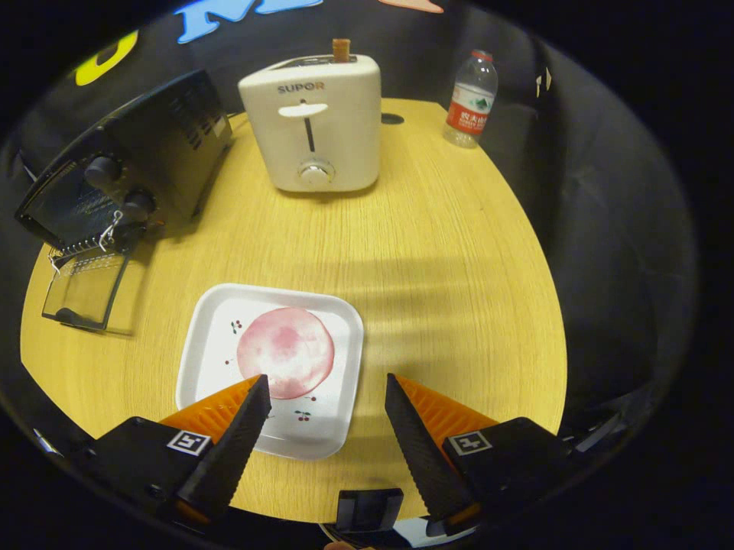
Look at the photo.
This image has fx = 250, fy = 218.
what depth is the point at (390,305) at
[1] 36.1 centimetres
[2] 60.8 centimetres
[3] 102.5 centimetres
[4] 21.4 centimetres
4
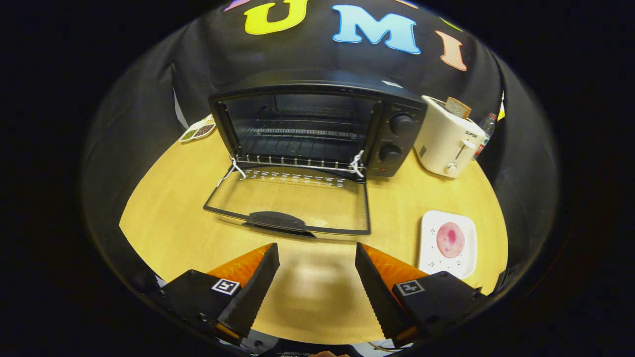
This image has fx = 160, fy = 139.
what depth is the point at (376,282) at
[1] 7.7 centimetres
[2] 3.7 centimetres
1
